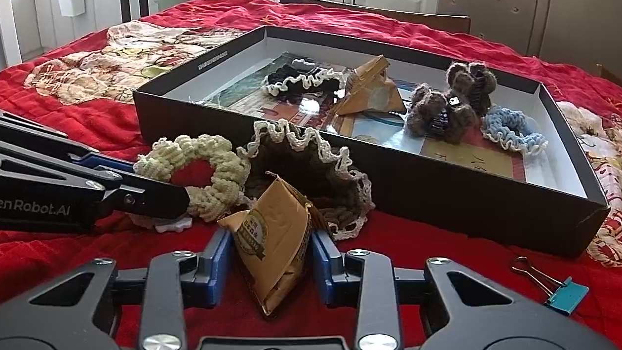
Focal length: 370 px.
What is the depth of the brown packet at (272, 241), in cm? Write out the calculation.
Actual size ≈ 3.3 cm
Endpoints: (243, 210), (302, 274)
Size in pixels = √((302 − 243)² + (274 − 210)²) = 87 px
Distance = focal length × actual size / size in pixels = 370 × 3.3 / 87 = 14.0 cm
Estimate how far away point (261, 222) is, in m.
0.134
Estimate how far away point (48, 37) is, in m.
3.033
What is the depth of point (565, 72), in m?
0.462
